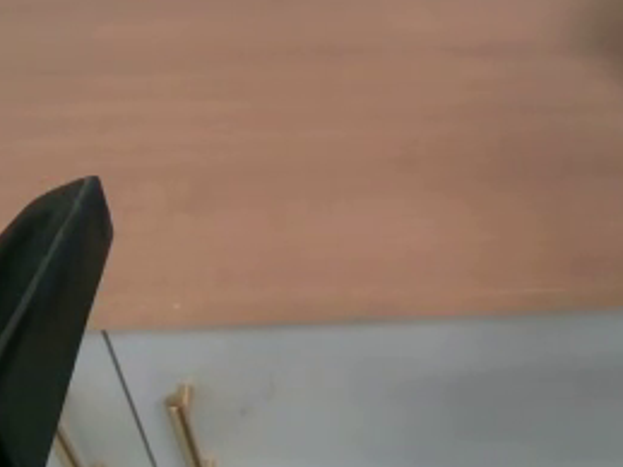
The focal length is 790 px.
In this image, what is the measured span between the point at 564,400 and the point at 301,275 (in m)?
0.191

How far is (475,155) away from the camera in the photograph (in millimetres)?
495

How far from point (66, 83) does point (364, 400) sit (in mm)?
316

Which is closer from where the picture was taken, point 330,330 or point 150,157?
point 330,330

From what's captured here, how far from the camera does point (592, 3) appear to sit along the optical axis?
2.076ft

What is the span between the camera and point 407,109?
21.07 inches

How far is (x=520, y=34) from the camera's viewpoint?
60.2 cm

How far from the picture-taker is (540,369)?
0.453 meters

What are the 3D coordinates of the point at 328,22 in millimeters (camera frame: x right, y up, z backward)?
(13, 169, -625)

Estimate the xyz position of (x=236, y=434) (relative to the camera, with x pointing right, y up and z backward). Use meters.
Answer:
(-0.048, -0.128, -0.499)

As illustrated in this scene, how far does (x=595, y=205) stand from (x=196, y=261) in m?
0.235

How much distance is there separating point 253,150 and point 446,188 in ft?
0.418

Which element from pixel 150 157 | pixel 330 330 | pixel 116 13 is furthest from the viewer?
pixel 116 13

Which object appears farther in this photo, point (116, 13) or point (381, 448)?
point (116, 13)

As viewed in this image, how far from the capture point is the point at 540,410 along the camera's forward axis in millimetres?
493

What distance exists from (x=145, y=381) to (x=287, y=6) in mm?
347

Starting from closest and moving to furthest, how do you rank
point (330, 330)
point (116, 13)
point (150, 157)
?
point (330, 330)
point (150, 157)
point (116, 13)

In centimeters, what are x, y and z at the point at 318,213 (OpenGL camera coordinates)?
(0.4, 1.2, -46.2)

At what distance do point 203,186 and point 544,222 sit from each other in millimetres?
207

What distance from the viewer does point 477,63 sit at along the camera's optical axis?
57.2 cm

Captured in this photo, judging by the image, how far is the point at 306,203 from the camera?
47.0 cm

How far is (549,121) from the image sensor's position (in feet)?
1.696
